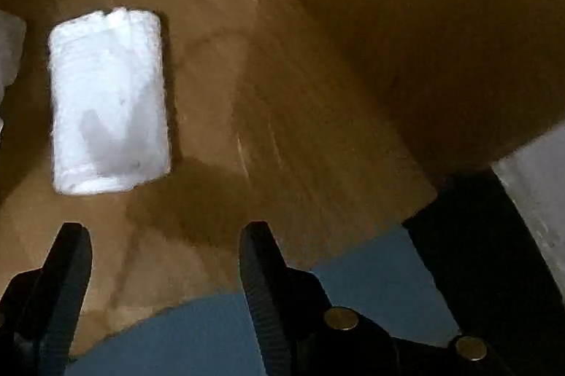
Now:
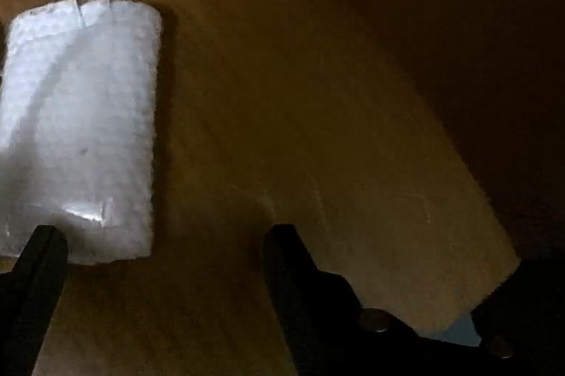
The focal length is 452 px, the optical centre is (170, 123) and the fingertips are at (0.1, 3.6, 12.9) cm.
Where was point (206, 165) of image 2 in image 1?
[200, 124]
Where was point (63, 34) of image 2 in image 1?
[94, 35]
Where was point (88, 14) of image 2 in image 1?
[112, 20]
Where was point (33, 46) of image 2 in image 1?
[72, 44]
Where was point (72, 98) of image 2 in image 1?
[100, 80]
